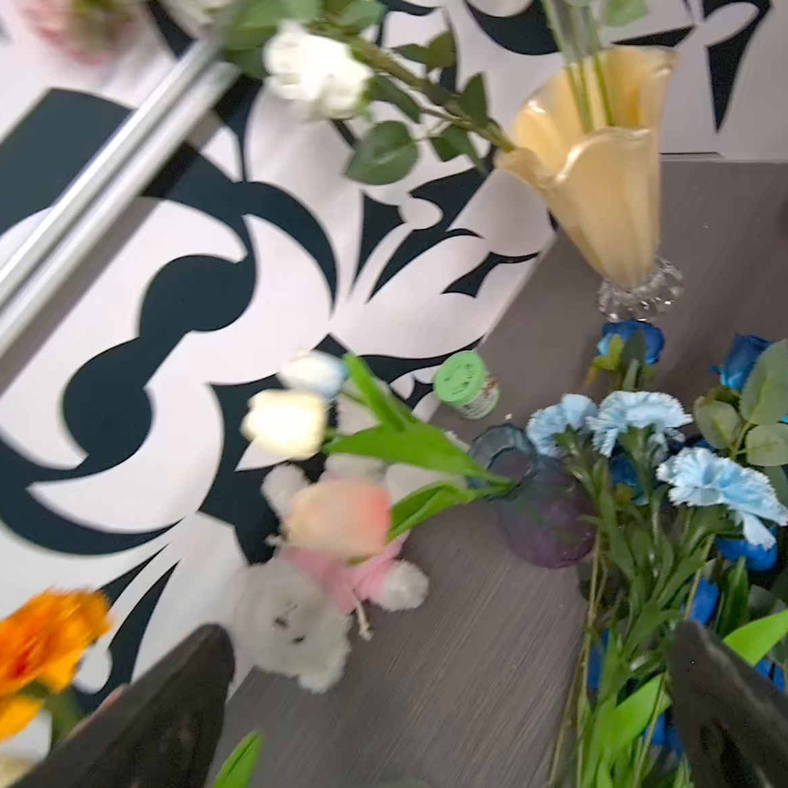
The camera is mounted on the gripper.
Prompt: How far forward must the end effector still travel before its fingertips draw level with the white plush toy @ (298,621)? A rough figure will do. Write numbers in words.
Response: twenty-five centimetres

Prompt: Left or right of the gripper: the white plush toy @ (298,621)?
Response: left

